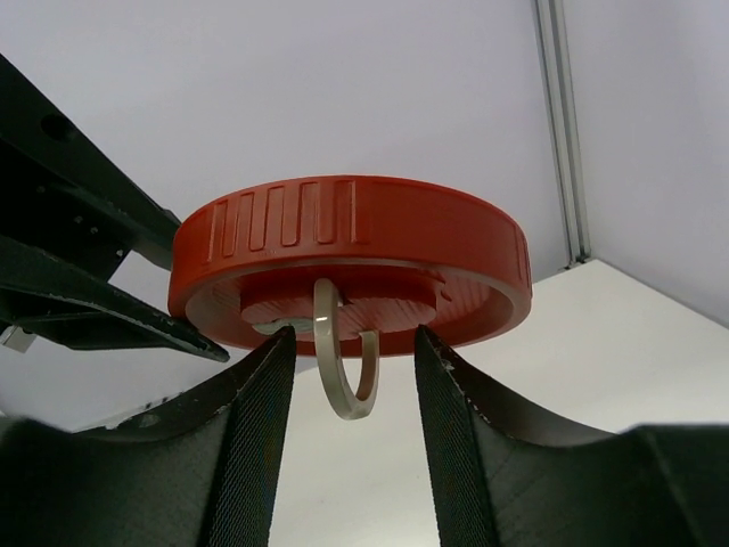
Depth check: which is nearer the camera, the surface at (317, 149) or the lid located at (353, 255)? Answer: The lid located at (353, 255)
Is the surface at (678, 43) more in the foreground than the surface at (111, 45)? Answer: Yep
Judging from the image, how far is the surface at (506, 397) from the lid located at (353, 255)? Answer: 0.043 m
